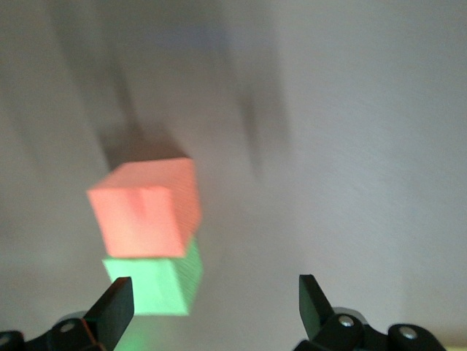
Question: So in this frame, is the gripper off to the right or the left of the orange block at column 144, row 204?
Answer: Right.

Question: Tell me if the fingertips are on the left or right side of the green cube at column 166, row 281 as seen in the image.
Answer: Right.

Question: Moving the orange block at column 144, row 204 toward the green cube at column 166, row 281: up or down, as seen in the picture?
Answer: Down.

Question: Would going 0.035 metres forward take the gripper's fingertips beyond the green cube at column 166, row 281? Answer yes or no.
Answer: No.

